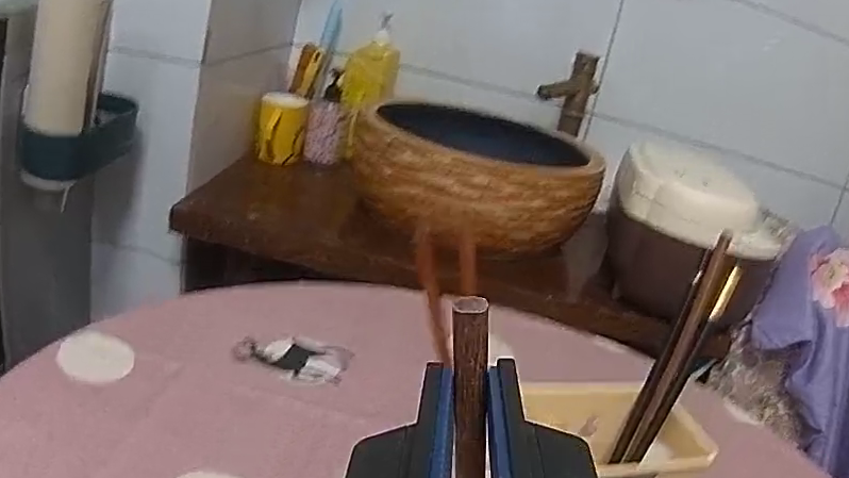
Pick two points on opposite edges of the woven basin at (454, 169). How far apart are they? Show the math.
Real size ≈ 34.6 cm
Opposite edges: (353, 147), (590, 210)
Size in the image = sqrt((590 - 353)^2 + (210 - 147)^2) = 245 px
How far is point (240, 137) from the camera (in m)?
1.050
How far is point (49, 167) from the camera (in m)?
0.647
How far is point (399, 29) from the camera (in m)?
1.194
